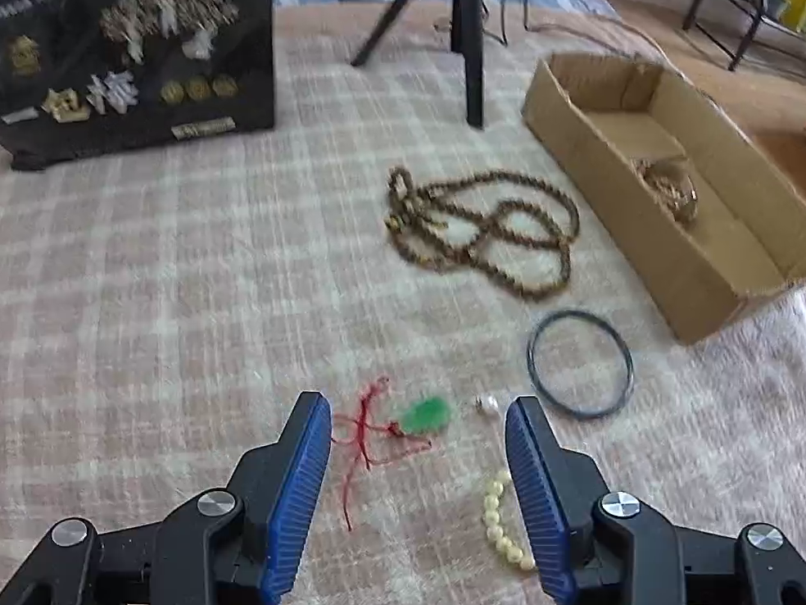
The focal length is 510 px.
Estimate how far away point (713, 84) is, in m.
1.404
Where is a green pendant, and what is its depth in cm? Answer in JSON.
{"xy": [403, 424], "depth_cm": 24.6}
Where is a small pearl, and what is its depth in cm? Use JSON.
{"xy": [484, 405], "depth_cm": 25.5}
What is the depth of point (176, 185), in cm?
32.0
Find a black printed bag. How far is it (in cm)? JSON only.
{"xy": [125, 57], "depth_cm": 28.9}
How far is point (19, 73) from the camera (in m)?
0.256
